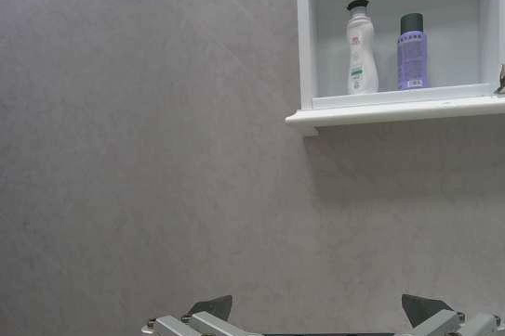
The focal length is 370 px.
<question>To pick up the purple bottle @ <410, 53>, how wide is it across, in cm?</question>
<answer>about 4.3 cm</answer>
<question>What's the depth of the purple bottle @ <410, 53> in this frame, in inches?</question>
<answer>about 21.8 in</answer>
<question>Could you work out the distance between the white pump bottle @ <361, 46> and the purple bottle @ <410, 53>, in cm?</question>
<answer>about 7.5 cm</answer>
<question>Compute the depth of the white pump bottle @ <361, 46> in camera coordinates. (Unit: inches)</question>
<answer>about 22.0 in</answer>
